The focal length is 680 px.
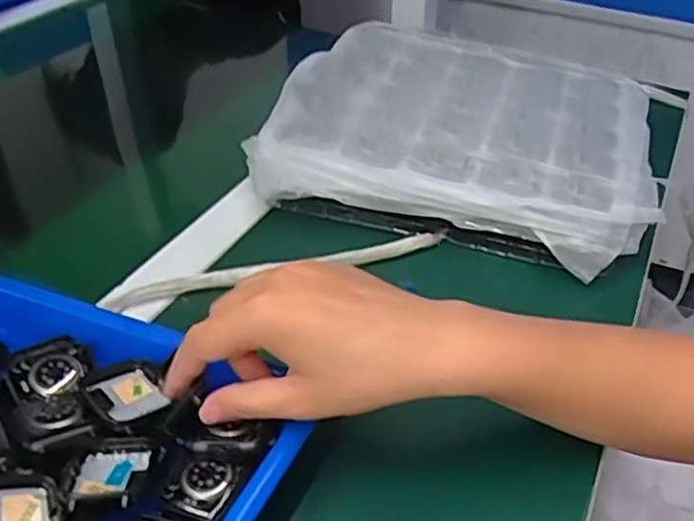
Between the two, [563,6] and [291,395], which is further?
[563,6]

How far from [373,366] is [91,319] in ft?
0.622

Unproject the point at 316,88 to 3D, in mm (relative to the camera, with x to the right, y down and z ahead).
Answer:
(-22, -138, 574)

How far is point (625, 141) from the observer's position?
0.525m

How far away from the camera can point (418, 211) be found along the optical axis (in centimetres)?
49.7

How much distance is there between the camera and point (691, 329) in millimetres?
611

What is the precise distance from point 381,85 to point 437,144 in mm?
102

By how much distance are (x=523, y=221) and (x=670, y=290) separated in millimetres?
870

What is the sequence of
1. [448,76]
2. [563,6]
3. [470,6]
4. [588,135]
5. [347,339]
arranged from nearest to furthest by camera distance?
[347,339] → [588,135] → [448,76] → [563,6] → [470,6]

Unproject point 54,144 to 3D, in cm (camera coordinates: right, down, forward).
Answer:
(-65.1, -25.6, 167.3)

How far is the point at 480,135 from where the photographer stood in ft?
1.764

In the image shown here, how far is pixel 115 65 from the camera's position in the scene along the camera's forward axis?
960mm

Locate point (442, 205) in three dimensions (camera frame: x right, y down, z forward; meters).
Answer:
(0.070, -0.039, 0.489)

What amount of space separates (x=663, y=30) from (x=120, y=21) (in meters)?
0.727

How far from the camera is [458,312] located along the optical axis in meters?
0.316

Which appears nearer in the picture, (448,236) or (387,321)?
(387,321)

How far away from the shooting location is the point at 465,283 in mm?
507

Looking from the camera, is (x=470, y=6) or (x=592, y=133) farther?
(x=470, y=6)

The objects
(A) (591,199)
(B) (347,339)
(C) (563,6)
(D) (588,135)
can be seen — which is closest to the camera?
(B) (347,339)

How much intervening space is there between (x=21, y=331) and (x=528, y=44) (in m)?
0.920

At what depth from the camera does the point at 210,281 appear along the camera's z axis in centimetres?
47.0

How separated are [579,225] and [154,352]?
0.936ft

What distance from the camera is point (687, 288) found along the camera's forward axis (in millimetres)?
1205
